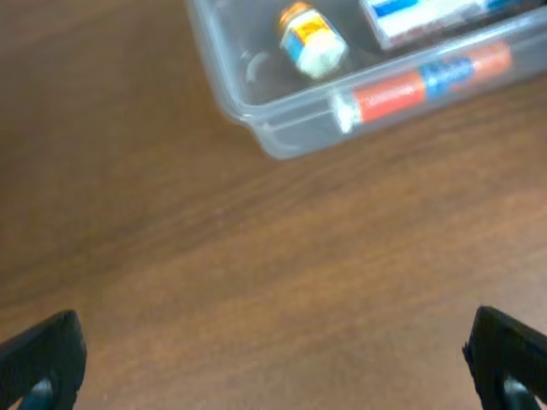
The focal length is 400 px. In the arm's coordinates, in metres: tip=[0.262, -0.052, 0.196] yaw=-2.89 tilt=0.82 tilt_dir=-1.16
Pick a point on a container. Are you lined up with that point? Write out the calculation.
Container: at (256, 129)
Where the gripper would land if lowered straight down: (324, 333)
Error right in the picture ≈ -0.039 m
Error up in the picture ≈ 0.130 m
Picture right, in the arm's axes = (cos(yaw), sin(yaw)) = (cos(-2.89), sin(-2.89)) = (-0.969, -0.249)
Picture up, in the arm's axes = (-sin(yaw), cos(yaw)) = (0.249, -0.969)
Move = error right * picture right + error up * picture up = -0.039 * (-0.969, -0.249) + 0.130 * (0.249, -0.969) = (0.070, -0.116) m
Target = tip + move = (0.262, -0.052) + (0.070, -0.116) = (0.332, -0.168) m
Length of the move = sqrt(0.070^2 + (-0.116)^2) = 0.135 m
Lined up (within 0.02 m)? 0.135 >= 0.02, so no
